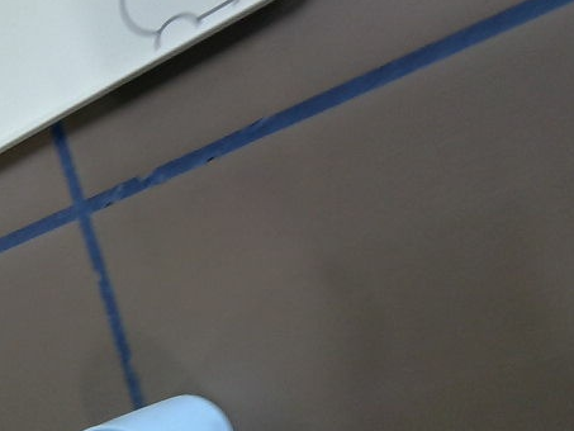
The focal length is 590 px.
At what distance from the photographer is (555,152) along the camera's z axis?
29.1 cm

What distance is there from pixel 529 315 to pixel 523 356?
21 mm

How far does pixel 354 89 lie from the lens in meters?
0.318

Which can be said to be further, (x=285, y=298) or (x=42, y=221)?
(x=42, y=221)

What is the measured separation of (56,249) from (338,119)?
0.202 meters

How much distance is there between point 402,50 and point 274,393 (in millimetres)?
201

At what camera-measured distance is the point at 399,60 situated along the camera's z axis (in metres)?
0.310

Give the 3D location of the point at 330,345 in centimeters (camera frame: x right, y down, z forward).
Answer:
(2.3, 7.1, 32.5)

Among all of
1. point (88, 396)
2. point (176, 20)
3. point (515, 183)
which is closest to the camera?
point (515, 183)

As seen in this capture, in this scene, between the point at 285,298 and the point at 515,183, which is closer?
the point at 515,183

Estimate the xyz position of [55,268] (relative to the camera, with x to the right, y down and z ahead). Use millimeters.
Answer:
(-153, 35, 377)

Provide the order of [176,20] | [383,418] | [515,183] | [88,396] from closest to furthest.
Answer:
1. [515,183]
2. [383,418]
3. [176,20]
4. [88,396]

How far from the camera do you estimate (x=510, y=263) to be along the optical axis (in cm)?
29.8

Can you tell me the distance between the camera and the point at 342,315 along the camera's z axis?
322 mm

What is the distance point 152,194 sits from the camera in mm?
354

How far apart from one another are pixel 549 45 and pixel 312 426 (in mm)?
231

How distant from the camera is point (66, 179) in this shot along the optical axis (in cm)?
37.3

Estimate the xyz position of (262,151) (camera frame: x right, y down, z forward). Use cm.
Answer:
(-1.4, -3.6, 33.3)

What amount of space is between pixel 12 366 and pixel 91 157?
6.17 inches

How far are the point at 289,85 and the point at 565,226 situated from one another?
6.19 inches

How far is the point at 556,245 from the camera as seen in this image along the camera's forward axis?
292 mm

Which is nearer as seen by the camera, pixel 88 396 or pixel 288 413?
pixel 288 413

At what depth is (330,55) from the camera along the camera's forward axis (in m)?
0.321
